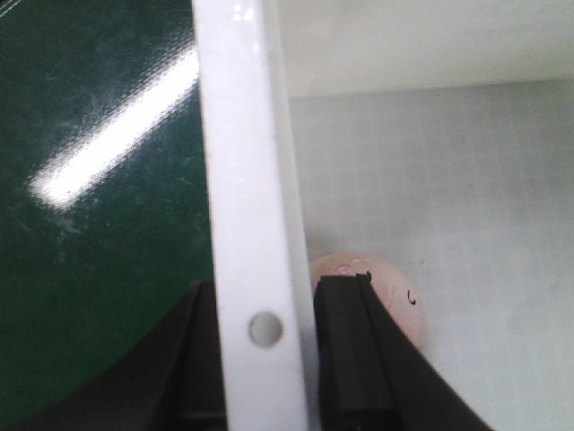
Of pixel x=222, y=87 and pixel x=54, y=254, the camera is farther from pixel x=54, y=254.
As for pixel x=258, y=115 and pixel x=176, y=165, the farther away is pixel x=176, y=165.
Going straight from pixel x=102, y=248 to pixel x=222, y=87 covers 27 cm.
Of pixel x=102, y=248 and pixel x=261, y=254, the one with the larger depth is pixel x=102, y=248.
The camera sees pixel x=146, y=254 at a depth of 32 cm.
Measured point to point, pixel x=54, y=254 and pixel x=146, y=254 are 6 cm apart.
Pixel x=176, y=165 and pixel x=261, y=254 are 27 cm apart.
